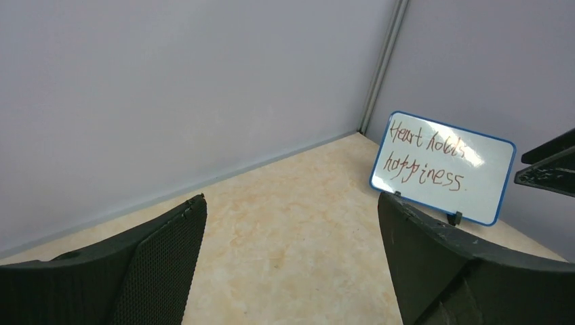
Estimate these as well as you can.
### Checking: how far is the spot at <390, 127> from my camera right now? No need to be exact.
Depth: 74 cm.

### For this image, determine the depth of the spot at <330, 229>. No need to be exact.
Looks like 63 cm.

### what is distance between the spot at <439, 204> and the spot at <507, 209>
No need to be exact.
24 cm

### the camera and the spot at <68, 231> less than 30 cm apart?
no

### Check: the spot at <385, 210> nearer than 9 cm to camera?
no

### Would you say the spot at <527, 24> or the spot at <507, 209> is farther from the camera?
The spot at <507, 209>.

